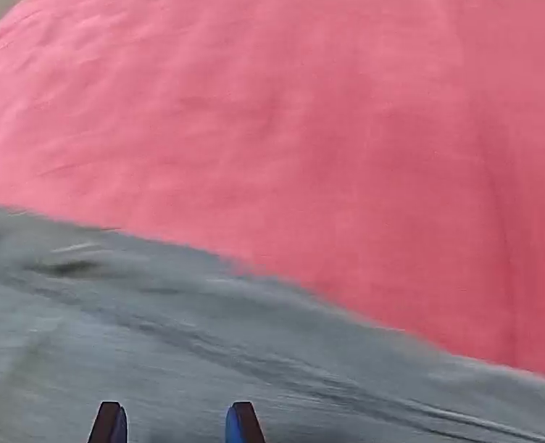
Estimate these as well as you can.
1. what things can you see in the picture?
a pinkish-red sheet, a grey-blue fabric item, two gripper tips
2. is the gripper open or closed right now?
open
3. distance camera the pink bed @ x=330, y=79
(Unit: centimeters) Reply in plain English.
Roughly 28.5 centimetres.
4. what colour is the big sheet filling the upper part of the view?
pinkish red
